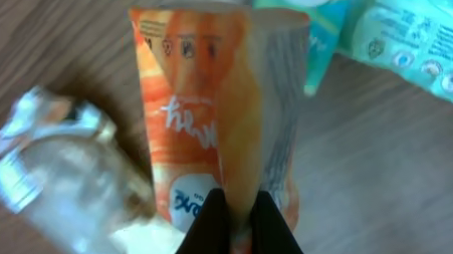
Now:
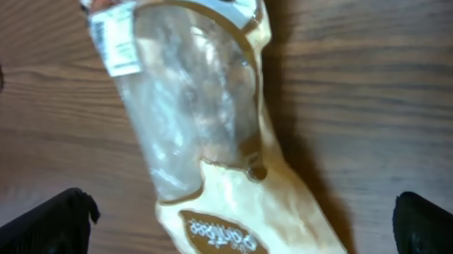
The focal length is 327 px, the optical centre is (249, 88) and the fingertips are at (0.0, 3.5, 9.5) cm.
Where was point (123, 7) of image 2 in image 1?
[7, 156]
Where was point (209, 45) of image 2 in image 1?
[77, 155]
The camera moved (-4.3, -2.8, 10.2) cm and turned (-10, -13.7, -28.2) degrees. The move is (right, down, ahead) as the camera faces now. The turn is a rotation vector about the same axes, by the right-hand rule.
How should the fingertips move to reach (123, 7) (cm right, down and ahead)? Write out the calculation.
Match in image 1: (7, 156)
Lens distortion: small
Corrected for the turn = (7, 156) rotated by (10, 13.7, 28.2) degrees = (118, 6)
Shift in x = 118 - 123 = -5 px, too small to triangulate
Depth by eye ~ 17.6 cm
Right of the camera = (x - centre x) * depth / focal length = (123 - 249) * 17.6 / 327 = -6.8 cm
Down from the camera = (y - centre y) * depth / focal length = (7 - 88) * 17.6 / 327 = -4.4 cm
From the fingertips = (right, down, depth) - fingertips = (-6.8, -4.4, 17.6) - (0.0, 3.5, 9.5) = (-6.8, -7.9, 8.1) cm
Between the fingers? no
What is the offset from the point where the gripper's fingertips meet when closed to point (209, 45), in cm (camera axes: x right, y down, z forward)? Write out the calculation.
Match in image 1: (77, 155)
Lens distortion: too large to triangulate
Depth by eye ~ 15.1 cm
Right of the camera = (x - centre x) * depth / focal length = (209 - 249) * 15.1 / 327 = -1.8 cm
Down from the camera = (y - centre y) * depth / focal length = (45 - 88) * 15.1 / 327 = -2.0 cm
From the fingertips = (right, down, depth) - fingertips = (-1.8, -2.0, 15.1) - (0.0, 3.5, 9.5) = (-1.8, -5.5, 5.6) cm
Between the fingers? no
